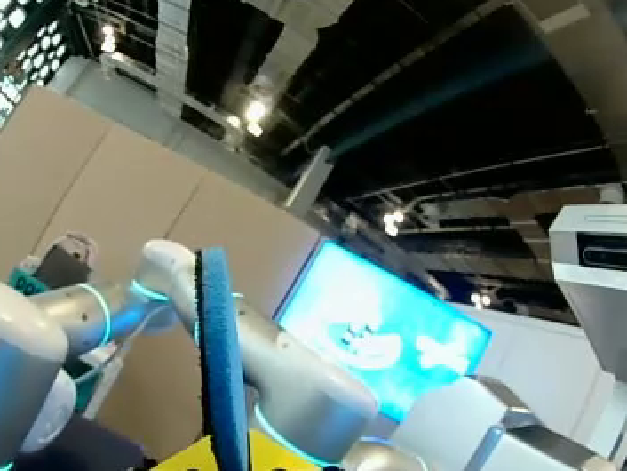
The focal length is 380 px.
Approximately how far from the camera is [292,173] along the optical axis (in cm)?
788.6

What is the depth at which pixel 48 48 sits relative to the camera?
5954 mm

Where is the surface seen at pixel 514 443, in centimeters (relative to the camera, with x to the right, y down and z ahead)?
(23.4, 21.2, 32.6)

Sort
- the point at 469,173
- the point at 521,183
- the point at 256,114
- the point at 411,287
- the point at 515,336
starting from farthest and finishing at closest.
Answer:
the point at 256,114
the point at 469,173
the point at 521,183
the point at 515,336
the point at 411,287

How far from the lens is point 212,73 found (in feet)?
21.87

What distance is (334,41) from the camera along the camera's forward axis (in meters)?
5.00

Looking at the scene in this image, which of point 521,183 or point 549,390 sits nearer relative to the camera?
point 549,390

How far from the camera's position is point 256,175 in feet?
25.95

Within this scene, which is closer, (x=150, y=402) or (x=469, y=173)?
(x=150, y=402)

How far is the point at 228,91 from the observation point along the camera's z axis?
695.6cm

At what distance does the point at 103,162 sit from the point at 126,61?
6458 millimetres

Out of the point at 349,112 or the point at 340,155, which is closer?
the point at 349,112

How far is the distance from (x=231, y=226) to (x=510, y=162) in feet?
14.76

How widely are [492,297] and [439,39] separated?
5113mm

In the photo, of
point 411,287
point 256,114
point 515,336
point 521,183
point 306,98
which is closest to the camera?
point 411,287

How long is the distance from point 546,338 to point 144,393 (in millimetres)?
2699

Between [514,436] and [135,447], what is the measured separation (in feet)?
3.40

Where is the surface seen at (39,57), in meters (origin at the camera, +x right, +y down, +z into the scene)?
(-5.485, -4.123, 5.819)

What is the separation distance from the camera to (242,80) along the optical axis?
653.4 centimetres

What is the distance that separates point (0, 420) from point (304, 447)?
310 millimetres

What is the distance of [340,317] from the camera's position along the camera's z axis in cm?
194.2

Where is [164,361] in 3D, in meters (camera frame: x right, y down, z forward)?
(-0.876, 0.745, 2.014)

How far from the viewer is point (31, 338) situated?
0.17 m
